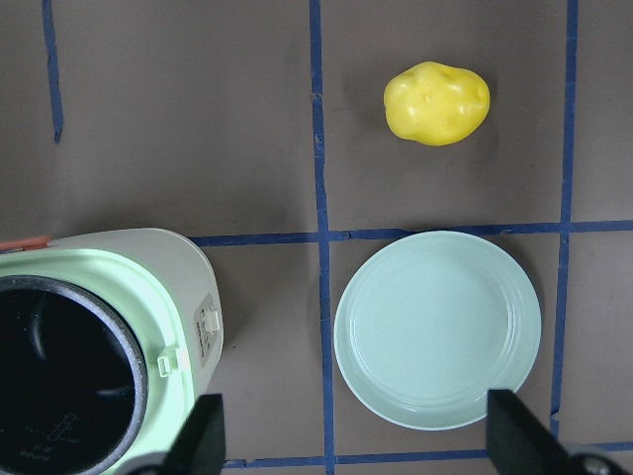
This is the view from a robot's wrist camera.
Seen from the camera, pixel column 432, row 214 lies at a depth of 45.0 cm.
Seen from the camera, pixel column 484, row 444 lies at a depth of 48.7 cm.
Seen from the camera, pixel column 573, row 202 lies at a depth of 44.9 cm.
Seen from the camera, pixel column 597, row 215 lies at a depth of 45.1 cm.
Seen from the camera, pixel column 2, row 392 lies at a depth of 33.8 cm.
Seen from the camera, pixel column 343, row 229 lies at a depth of 45.1 cm.
